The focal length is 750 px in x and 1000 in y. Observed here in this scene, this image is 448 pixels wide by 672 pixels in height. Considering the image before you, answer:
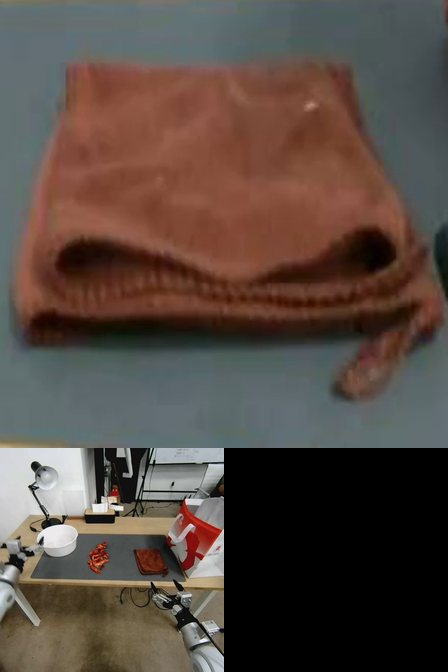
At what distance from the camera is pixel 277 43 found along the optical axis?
0.463 meters

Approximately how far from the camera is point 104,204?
10.94 inches

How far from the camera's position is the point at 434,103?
39.3 centimetres

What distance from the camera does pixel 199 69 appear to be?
1.283 ft

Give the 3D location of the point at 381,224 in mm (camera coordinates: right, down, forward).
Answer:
(49, 0, 256)

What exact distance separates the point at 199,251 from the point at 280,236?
0.091 feet

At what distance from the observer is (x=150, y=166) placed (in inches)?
12.21

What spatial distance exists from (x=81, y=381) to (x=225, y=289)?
0.050 meters

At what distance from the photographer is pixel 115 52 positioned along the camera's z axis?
0.450 m

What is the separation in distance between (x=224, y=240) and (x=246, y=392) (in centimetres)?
5.0

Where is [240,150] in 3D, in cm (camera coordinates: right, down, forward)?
(0.5, -2.3, 32.4)

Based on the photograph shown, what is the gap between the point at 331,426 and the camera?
0.216 metres

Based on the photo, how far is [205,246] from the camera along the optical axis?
0.258m

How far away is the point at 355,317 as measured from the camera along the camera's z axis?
0.804 ft

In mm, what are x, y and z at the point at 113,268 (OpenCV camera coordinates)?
(-36, 11, 241)

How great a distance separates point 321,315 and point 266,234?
0.108 feet
